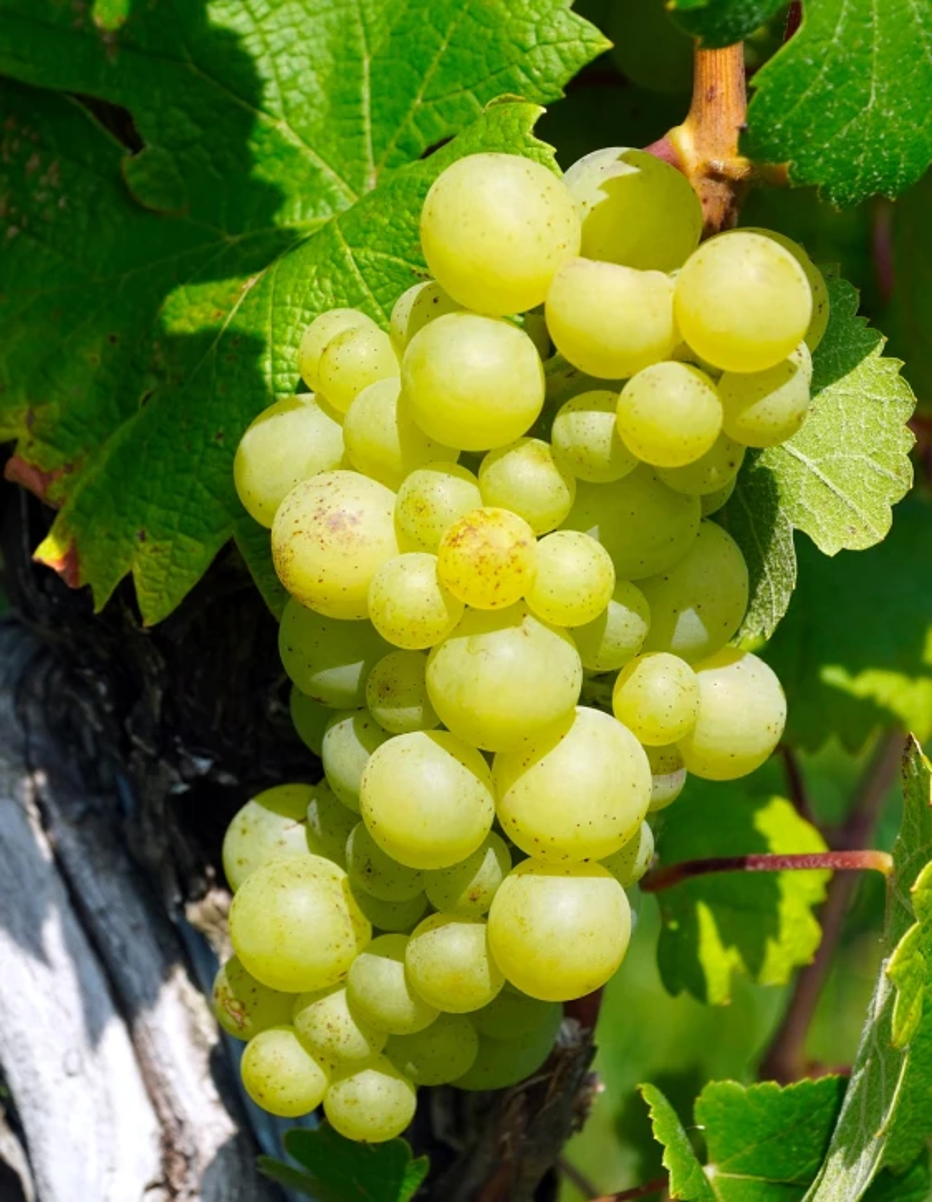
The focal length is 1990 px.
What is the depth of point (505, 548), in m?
0.20
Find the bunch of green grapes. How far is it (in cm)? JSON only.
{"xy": [505, 620], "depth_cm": 20.9}
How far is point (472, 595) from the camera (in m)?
0.20
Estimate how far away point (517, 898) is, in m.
0.21
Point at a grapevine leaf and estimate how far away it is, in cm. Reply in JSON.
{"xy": [825, 464], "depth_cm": 23.2}
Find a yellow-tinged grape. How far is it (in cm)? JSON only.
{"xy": [497, 230], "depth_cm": 20.4}
